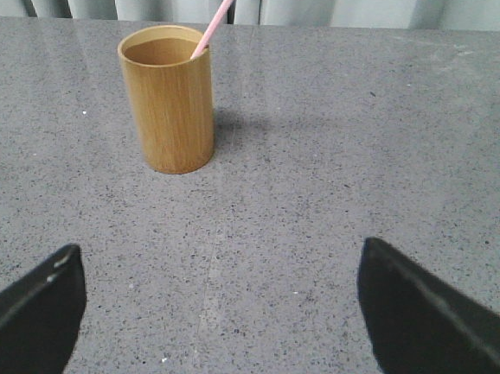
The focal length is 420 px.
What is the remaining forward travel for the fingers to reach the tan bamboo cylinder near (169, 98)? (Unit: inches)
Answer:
10.7 in
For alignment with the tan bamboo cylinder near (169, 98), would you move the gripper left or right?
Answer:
Left
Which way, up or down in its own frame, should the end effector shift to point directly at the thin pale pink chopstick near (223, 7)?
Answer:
Up
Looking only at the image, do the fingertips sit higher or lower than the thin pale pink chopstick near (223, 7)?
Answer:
Lower
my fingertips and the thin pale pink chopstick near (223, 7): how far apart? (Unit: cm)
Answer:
28.2 cm
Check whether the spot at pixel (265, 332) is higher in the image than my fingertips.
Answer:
No
